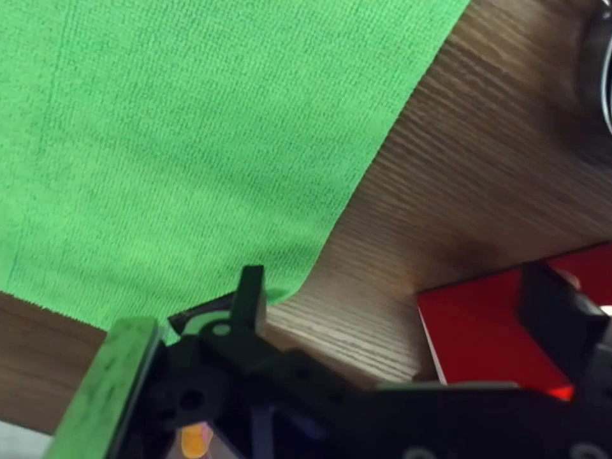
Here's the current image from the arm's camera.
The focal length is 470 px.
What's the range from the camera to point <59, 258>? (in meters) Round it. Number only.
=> 0.26
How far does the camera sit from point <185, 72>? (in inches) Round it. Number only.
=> 8
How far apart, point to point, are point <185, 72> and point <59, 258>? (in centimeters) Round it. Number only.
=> 13
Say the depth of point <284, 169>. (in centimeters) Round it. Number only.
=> 23
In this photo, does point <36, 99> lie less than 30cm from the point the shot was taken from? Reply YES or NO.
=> YES.
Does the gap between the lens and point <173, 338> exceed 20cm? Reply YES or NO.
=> YES.
